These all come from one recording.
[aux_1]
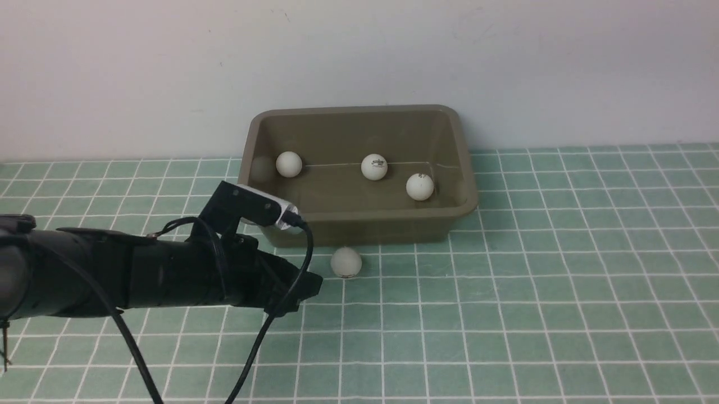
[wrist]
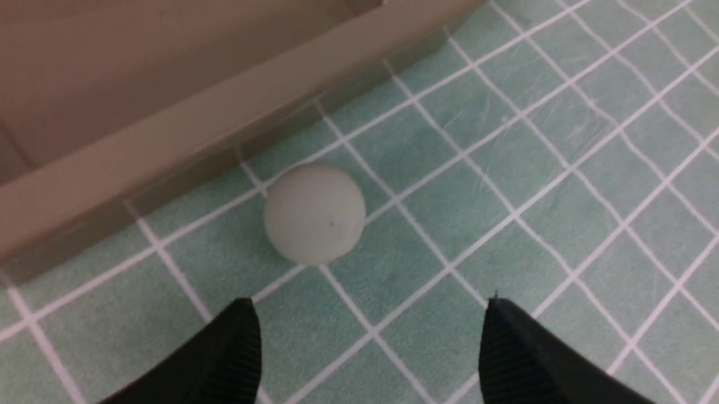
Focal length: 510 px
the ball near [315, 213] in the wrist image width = 0.040m
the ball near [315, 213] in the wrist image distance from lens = 0.180m
